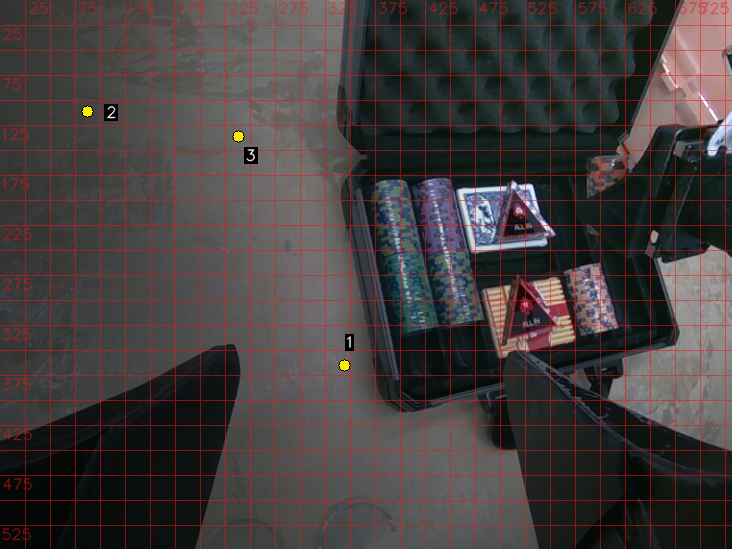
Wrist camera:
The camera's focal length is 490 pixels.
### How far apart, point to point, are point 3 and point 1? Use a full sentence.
The segment joining point 3 and point 1 has a length of 227 mm.

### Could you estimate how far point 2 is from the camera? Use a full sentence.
The camera depth at point 2 is 420 mm.

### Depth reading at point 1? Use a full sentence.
Looking through the camera, point 1 is about 430 mm away.

